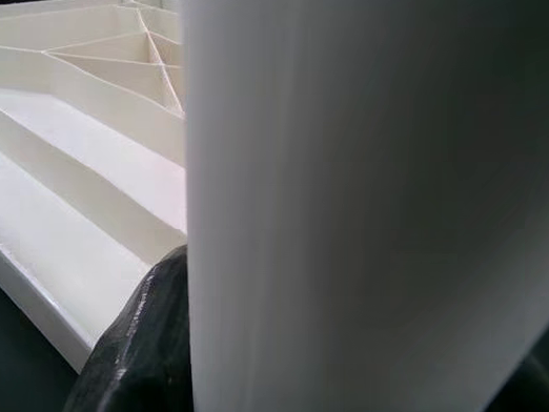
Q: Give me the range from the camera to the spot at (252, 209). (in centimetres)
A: 5.5 centimetres
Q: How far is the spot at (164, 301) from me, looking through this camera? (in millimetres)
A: 62 millimetres
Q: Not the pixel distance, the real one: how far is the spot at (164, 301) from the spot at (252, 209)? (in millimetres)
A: 20 millimetres
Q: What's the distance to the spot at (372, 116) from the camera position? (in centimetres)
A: 4.6 centimetres
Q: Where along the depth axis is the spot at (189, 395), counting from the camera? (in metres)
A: 0.058 metres
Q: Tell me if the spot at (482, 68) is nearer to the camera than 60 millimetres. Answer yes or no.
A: Yes
